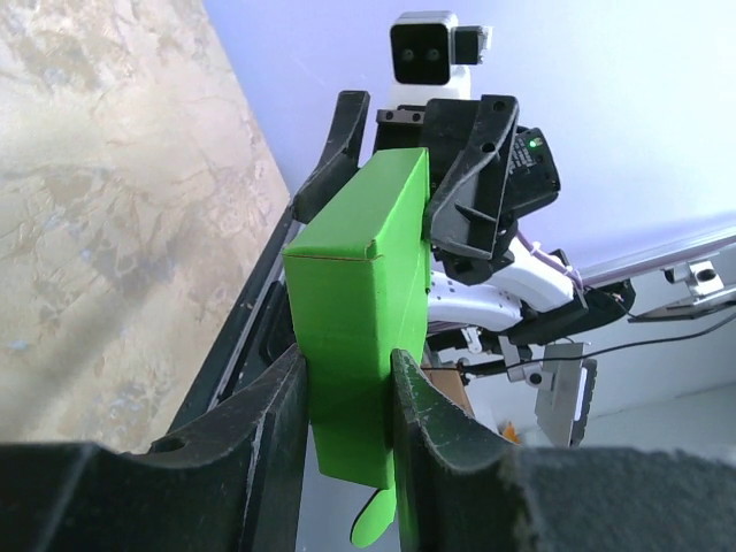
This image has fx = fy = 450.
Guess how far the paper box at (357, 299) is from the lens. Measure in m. 0.112 meters.
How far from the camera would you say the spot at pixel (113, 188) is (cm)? 32.3 centimeters.
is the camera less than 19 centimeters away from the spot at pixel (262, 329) Nope.
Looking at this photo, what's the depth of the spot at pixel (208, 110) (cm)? 51.9 centimeters.
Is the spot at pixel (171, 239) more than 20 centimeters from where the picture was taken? Yep.
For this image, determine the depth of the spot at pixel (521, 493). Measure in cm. 3.1 centimeters.
